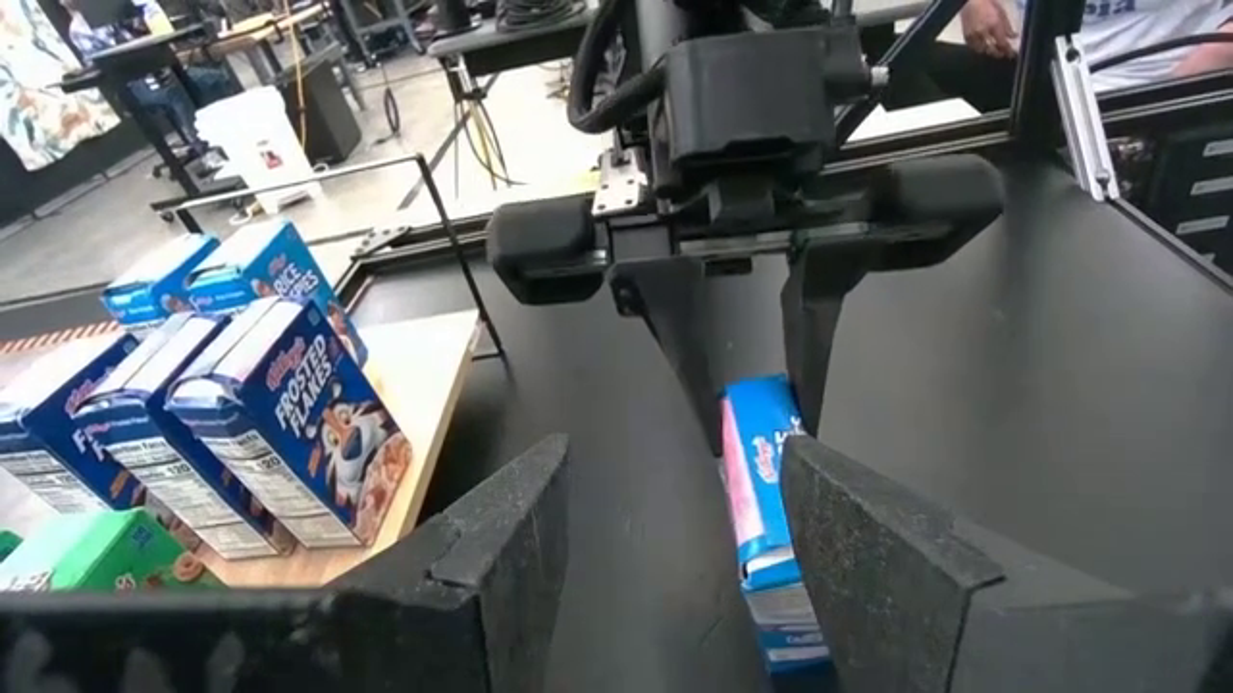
From the image, the width of the blue cereal carton at (276, 401) is estimated at 8cm.
The estimated distance from the green cereal carton at (91, 549) to the blue cereal carton at (276, 401) is 9cm.
The depth of the green cereal carton at (91, 549) is 20cm.
The true length of the blue cereal carton at (276, 401), not its pixel size, is 12cm.
